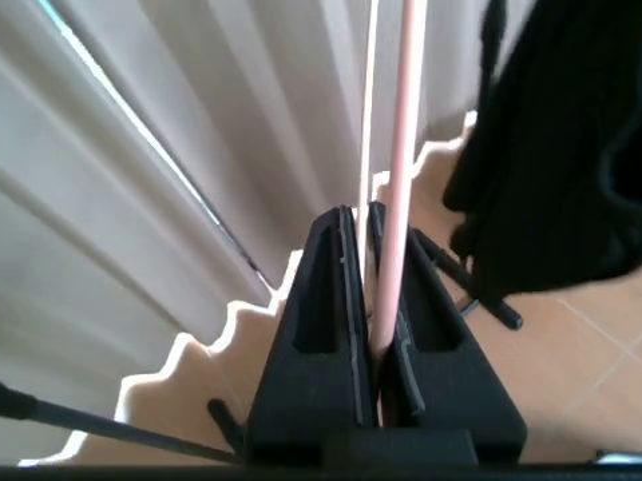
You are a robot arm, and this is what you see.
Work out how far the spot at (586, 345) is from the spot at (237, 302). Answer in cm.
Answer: 96.7 cm.
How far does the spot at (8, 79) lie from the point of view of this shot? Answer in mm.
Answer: 630 mm.
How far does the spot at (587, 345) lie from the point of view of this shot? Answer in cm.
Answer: 111.5 cm.
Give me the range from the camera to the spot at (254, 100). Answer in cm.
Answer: 91.4 cm.
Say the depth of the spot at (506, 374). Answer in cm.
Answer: 112.1 cm.
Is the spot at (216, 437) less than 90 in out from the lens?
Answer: Yes.
